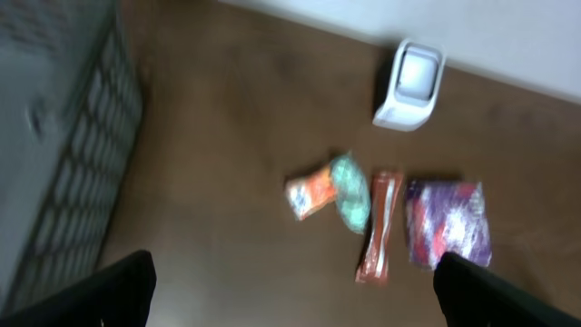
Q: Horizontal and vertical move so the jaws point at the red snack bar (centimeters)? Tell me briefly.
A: Roughly 12.6 centimeters to the right and 28.0 centimeters down.
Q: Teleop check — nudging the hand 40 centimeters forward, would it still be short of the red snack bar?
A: No
